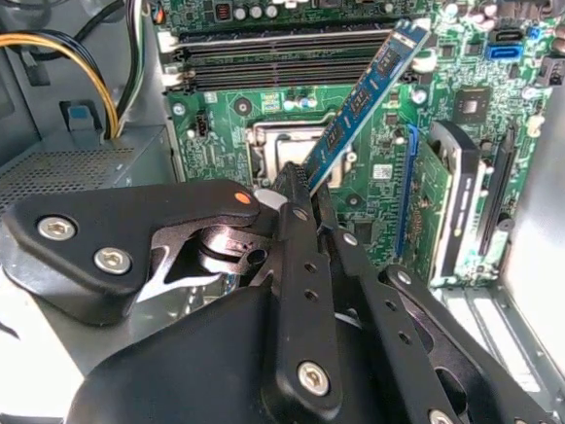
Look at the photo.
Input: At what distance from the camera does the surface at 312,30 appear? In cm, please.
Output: The depth is 21.7 cm.
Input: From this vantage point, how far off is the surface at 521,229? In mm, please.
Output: The depth is 291 mm.
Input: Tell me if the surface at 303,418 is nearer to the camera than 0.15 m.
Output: Yes
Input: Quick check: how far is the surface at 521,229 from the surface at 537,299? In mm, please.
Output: Close to 51 mm.
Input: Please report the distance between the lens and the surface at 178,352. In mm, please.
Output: I'd say 66 mm.
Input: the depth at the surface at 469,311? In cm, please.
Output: I'd say 31.2 cm.
